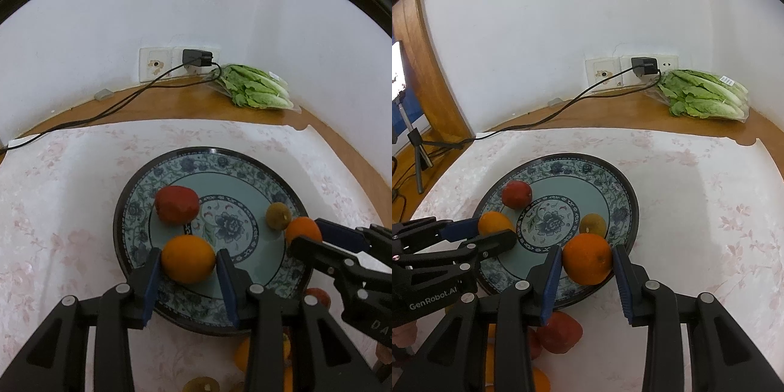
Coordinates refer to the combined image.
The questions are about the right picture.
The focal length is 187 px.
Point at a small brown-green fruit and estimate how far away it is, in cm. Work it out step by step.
Position in the image: (593, 225)
Opposite edges: (580, 222), (607, 227)
Apparent size = √((607 - 580)² + (227 - 222)²) = 27 px
Actual size ≈ 2.2 cm
Distance = focal length · actual size / apparent size = 187 · 2.2 / 27 = 15.2 cm
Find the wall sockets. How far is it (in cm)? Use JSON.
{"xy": [625, 81], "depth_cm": 40.3}
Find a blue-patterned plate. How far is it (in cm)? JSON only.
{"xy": [619, 186], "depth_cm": 18.1}
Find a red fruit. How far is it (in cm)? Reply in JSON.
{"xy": [516, 194], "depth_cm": 17.8}
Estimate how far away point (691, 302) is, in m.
0.067
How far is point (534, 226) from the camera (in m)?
0.180
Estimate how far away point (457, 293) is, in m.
0.075
